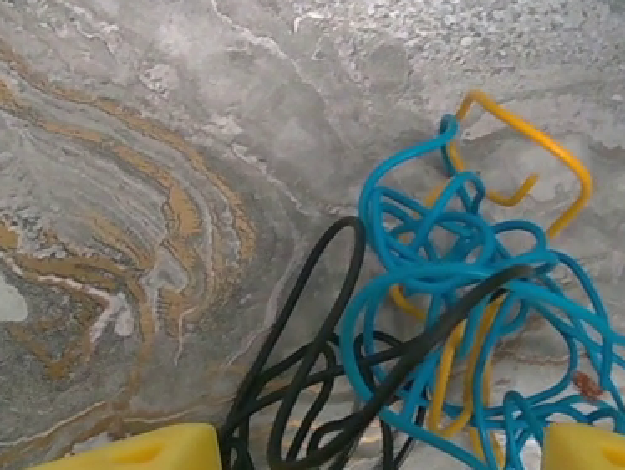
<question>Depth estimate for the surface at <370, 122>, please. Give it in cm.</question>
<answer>14.5 cm</answer>
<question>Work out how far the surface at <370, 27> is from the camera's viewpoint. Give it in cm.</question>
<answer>14.7 cm</answer>
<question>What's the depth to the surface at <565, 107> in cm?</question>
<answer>16.3 cm</answer>
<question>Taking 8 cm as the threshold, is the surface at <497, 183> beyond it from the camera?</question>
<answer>yes</answer>
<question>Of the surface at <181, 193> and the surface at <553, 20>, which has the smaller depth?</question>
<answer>the surface at <181, 193></answer>
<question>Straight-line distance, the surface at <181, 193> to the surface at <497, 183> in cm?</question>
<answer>7.4 cm</answer>
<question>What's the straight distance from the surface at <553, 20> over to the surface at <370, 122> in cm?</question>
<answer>6.2 cm</answer>
